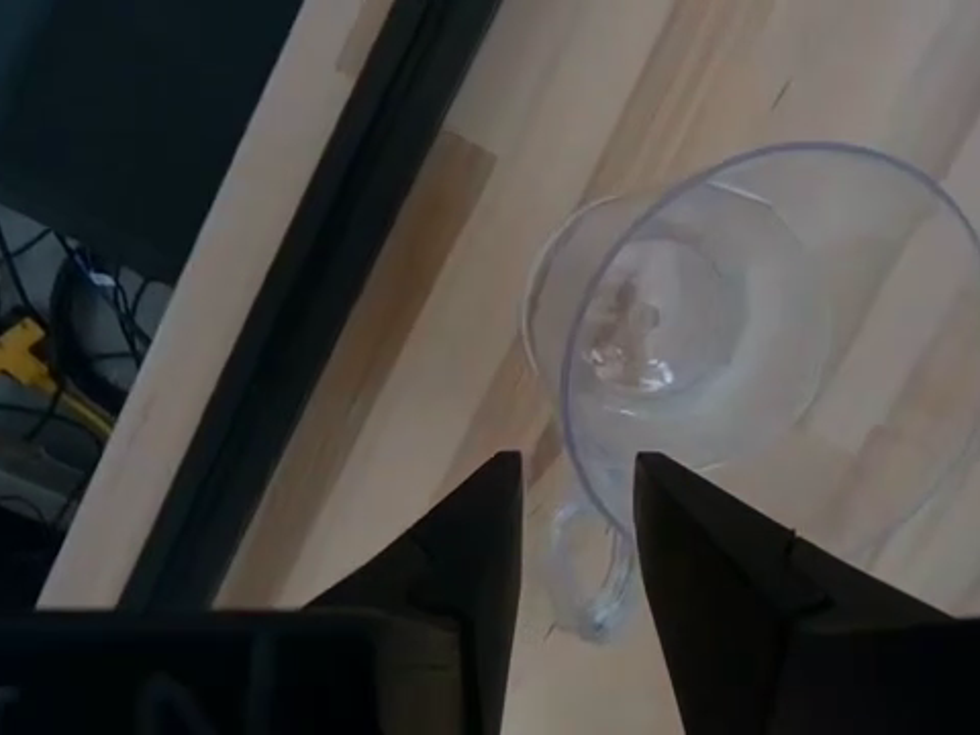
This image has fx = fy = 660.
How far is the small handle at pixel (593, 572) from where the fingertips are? Roughly 9.5 cm.
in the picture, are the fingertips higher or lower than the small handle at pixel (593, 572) Higher.
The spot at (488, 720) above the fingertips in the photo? No.
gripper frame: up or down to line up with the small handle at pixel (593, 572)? Down.
